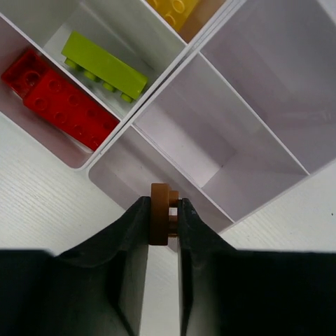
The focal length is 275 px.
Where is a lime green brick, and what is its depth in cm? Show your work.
Pixel: (104, 66)
Opposite edges: (95, 80), (111, 54)
Span in the image = √((111 − 95)² + (80 − 54)²) = 31 px
True span ≈ 2.3 cm
Depth = focal length × true span / span in the image = 275 × 2.3 / 31 = 20.4 cm
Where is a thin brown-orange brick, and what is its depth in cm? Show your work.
Pixel: (159, 217)
Opposite edges: (163, 245), (165, 183)
Span in the image = √((165 − 163)² + (245 − 183)²) = 62 px
True span ≈ 3.0 cm
Depth = focal length × true span / span in the image = 275 × 3.0 / 62 = 13.3 cm
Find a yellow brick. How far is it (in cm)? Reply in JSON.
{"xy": [173, 10], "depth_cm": 17.0}
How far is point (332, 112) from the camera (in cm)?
16.7
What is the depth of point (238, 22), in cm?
16.5
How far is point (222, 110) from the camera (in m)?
0.182
